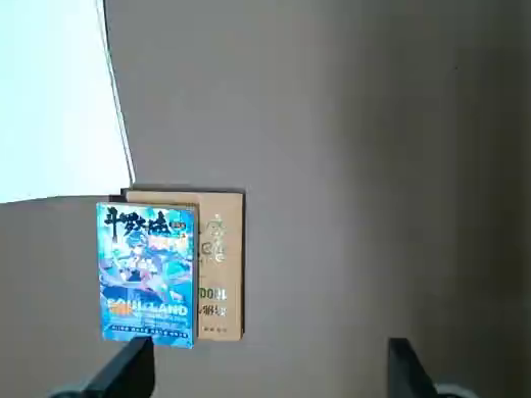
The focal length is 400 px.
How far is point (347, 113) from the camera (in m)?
0.57
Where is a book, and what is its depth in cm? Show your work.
Position in the image: (147, 251)
Opposite edges: (99, 275), (196, 275)
Size in pixels = 196 − 99 = 97 px
Actual size ≈ 14.7 cm
Depth = focal length × actual size ÷ size in pixels = 400 × 14.7 ÷ 97 = 60.6 cm
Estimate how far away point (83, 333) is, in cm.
63.5
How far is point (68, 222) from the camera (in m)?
0.60
